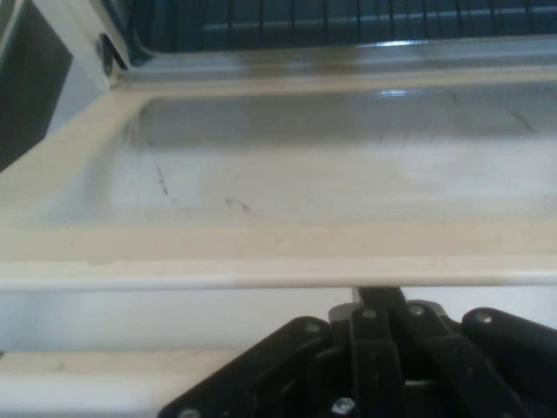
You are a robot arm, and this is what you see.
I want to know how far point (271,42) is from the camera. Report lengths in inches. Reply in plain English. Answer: The camera is separated from point (271,42) by 16.3 inches.
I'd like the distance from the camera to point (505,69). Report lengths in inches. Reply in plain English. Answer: From where the picture was taken, point (505,69) is about 15.5 inches away.
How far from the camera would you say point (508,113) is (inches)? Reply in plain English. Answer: The distance from the camera to point (508,113) is 15.3 inches.
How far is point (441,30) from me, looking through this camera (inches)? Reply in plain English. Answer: Point (441,30) has a depth from the camera of 16.1 inches.
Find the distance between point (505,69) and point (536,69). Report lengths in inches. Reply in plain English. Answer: From point (505,69) to point (536,69) it is 0.9 inches.
